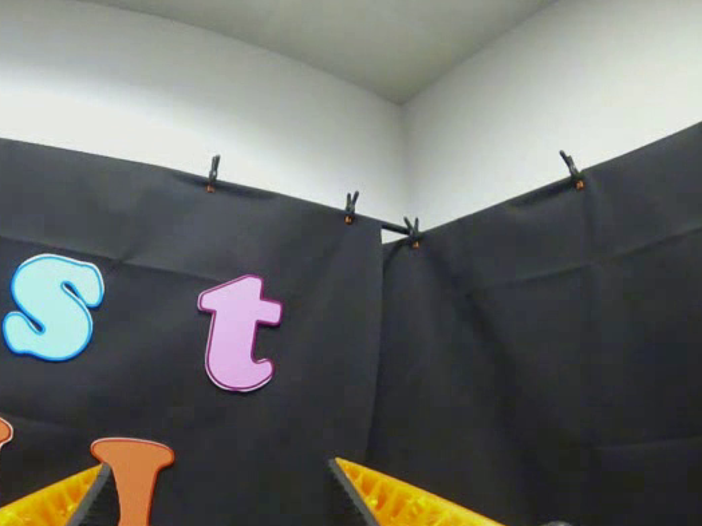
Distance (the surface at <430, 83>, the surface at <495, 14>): 0.74 metres
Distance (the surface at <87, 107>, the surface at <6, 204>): 1.13 metres
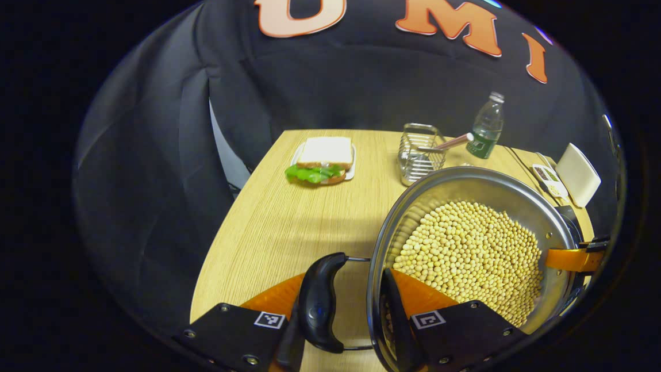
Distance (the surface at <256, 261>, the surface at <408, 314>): 0.21 metres
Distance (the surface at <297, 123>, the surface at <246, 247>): 0.54 metres
